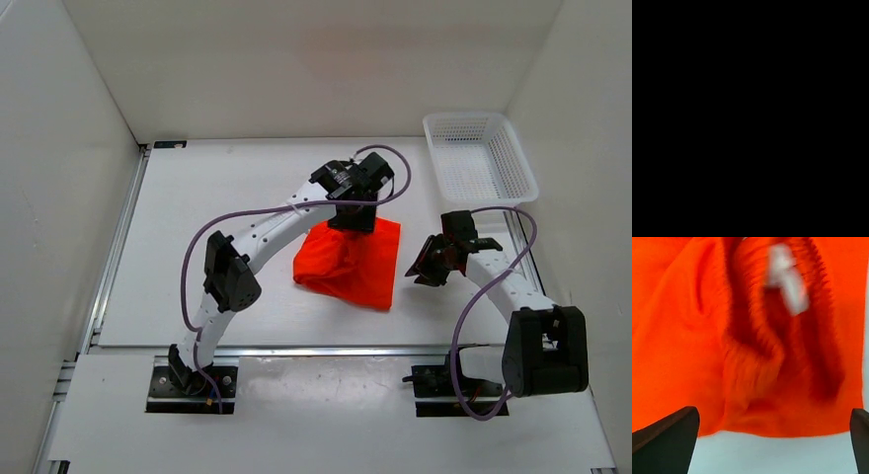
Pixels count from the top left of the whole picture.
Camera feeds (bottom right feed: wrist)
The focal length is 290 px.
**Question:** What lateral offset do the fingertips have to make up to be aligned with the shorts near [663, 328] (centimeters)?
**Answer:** left: 10

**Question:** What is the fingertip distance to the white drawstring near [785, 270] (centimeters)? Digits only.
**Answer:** 14

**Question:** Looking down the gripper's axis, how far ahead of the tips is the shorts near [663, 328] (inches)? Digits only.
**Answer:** 4

